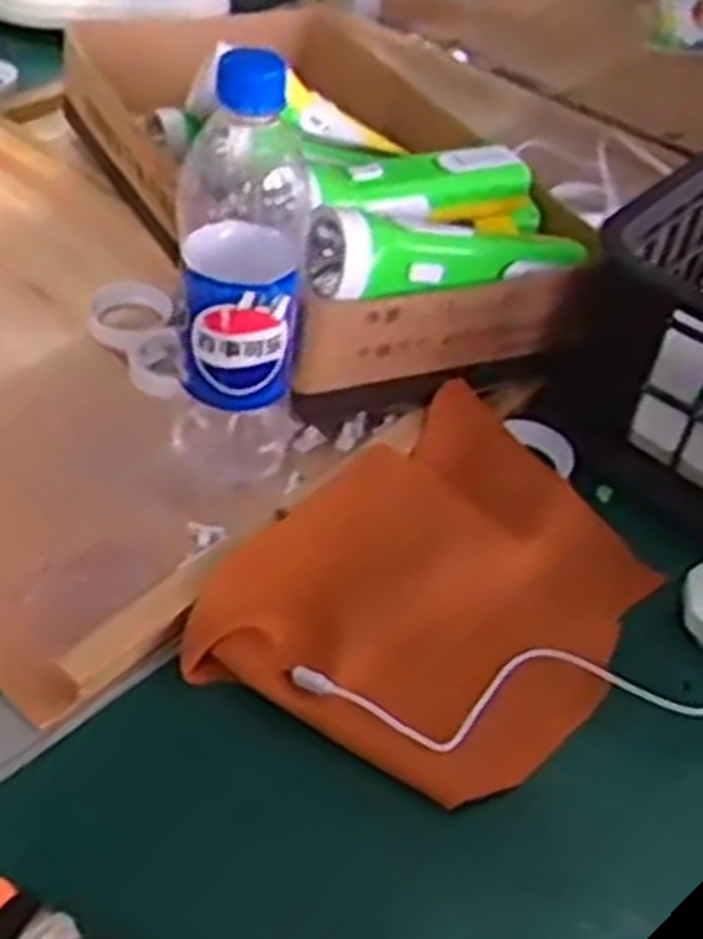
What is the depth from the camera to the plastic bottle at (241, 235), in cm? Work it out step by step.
Opposite edges: (244, 46), (238, 479)
Actual size parallel to the image plane: about 21.5 cm
Apparent size = sqrt((244 - 238)^2 + (479 - 46)^2) = 433 px
Focal length: about 1150 px
Distance from the camera = focal length * actual size / apparent size = 1150 * 21.5 / 433 = 57.1 cm
